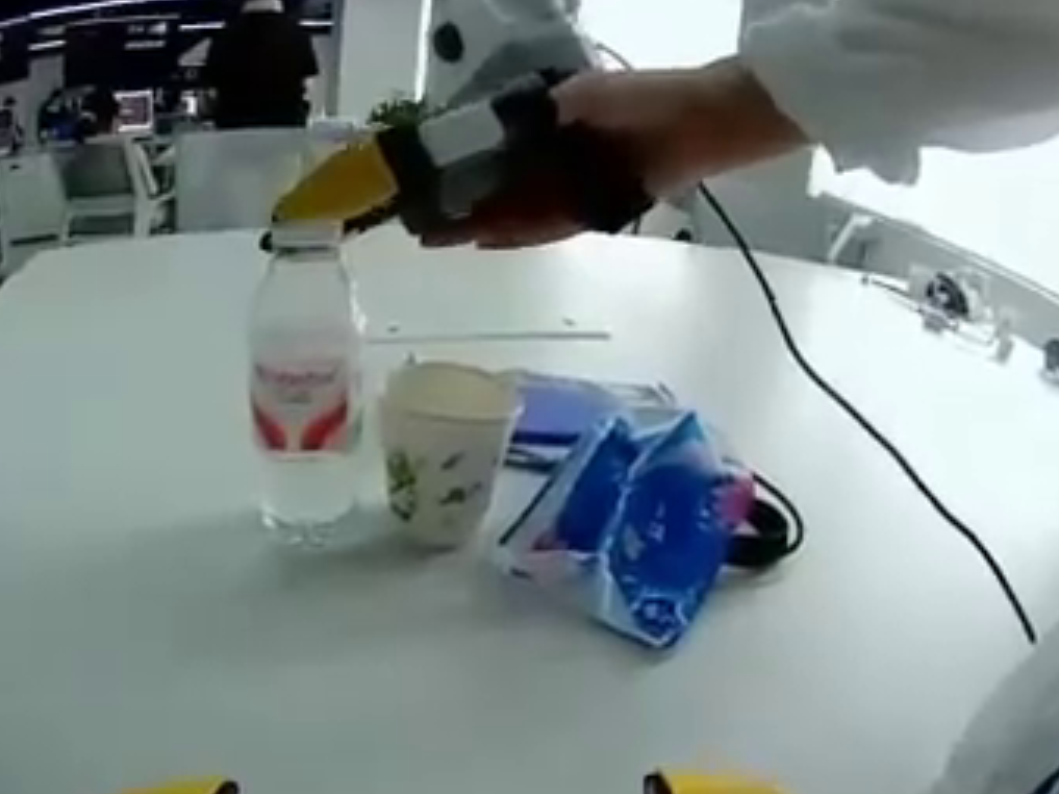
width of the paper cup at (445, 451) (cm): 6.4
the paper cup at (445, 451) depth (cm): 31.5
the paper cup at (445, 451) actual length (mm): 100
